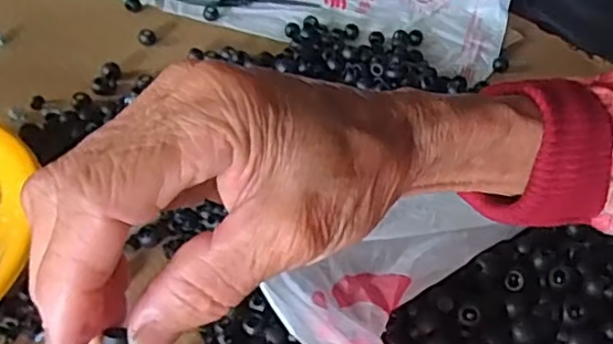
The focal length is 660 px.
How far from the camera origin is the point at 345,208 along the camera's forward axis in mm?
186

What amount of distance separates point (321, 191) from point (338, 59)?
0.434 meters

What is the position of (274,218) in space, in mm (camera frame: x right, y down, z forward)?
(-8, 12, 176)

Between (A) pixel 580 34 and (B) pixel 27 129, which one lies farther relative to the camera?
(A) pixel 580 34

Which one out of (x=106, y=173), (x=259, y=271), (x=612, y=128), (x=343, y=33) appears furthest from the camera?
(x=343, y=33)

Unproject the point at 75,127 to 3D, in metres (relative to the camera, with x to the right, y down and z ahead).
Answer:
(-0.178, -0.035, 0.531)

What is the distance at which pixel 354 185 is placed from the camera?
186 mm

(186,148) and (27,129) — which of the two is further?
(27,129)

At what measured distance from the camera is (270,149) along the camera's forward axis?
0.175m

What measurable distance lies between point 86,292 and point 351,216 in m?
0.071

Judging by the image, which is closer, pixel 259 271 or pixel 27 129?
pixel 259 271

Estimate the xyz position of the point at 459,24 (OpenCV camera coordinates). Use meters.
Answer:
(0.163, -0.157, 0.682)

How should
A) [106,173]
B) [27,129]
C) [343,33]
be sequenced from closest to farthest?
1. [106,173]
2. [27,129]
3. [343,33]

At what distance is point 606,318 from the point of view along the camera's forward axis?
0.338 meters

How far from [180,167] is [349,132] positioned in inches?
1.96

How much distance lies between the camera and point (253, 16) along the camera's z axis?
67.7 centimetres

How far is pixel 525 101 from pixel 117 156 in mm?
162

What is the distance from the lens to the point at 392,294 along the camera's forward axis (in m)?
0.349

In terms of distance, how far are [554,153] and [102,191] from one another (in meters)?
0.173

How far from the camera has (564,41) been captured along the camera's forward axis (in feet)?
2.233

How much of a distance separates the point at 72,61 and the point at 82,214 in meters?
0.493

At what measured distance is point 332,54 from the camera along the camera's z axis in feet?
1.995

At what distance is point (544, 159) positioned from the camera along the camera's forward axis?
0.252 m
